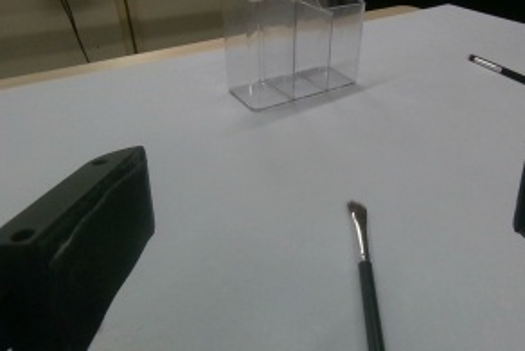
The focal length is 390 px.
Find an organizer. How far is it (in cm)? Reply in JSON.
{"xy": [293, 22], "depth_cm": 33.6}
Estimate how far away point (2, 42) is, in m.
1.218
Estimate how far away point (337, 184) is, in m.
0.275
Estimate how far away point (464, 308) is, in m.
0.193
